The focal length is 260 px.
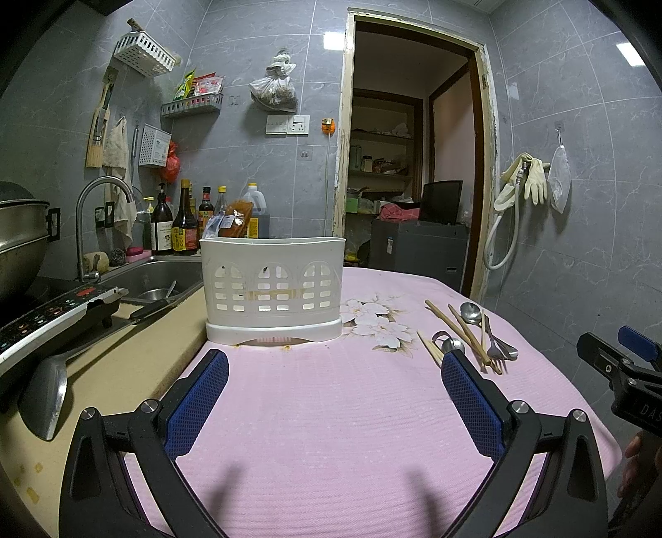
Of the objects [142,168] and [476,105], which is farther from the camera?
[476,105]

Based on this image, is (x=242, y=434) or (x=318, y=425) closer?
(x=242, y=434)

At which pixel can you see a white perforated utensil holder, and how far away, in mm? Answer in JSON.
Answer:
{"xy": [273, 286], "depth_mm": 287}

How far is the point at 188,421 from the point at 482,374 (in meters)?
0.294

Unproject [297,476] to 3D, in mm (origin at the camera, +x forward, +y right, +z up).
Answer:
(128, -23, -129)

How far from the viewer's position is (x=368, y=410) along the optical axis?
198mm

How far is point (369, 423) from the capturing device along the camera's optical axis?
18.3 centimetres

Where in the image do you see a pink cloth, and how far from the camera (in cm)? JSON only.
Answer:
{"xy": [339, 414], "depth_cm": 19.2}

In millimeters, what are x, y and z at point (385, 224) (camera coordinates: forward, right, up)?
(1512, 323, 331)

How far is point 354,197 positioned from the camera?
6.840 feet

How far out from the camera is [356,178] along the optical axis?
210.3cm

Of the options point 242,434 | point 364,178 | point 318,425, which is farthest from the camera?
point 364,178

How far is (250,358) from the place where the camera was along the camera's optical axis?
0.866 feet

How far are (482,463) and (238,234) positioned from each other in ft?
2.833

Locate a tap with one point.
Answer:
(79,224)

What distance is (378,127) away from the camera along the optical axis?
201.2cm

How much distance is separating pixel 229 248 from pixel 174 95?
1.046 metres

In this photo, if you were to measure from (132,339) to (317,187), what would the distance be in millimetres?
826

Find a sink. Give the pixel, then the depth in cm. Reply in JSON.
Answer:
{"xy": [157, 277], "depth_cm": 68.6}

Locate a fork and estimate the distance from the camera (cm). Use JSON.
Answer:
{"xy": [493, 350], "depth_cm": 28.9}

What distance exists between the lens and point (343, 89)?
0.820m

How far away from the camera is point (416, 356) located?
289 millimetres

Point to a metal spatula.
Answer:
(46,397)
